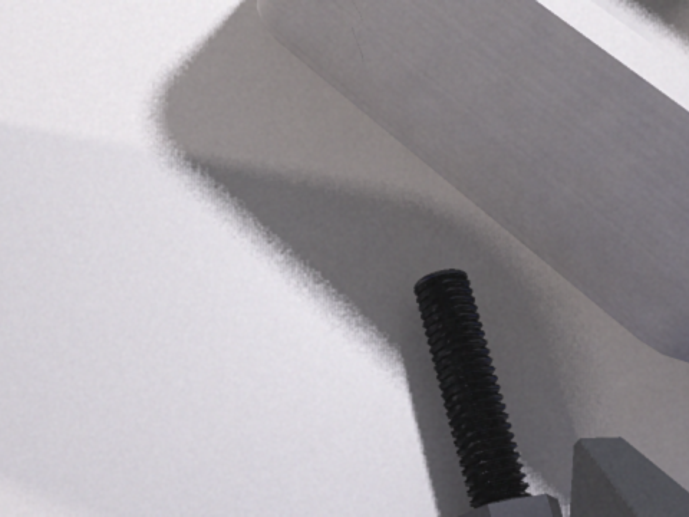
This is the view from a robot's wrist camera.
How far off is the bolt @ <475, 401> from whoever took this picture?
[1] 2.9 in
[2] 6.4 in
2
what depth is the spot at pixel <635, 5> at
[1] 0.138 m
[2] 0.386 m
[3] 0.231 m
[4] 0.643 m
3
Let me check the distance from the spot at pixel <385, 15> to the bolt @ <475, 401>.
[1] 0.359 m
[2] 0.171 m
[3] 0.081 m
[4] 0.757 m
3
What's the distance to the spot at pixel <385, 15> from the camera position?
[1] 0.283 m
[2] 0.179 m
2
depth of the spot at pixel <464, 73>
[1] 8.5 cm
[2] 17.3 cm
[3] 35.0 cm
2
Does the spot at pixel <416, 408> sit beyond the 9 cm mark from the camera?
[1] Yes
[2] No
1
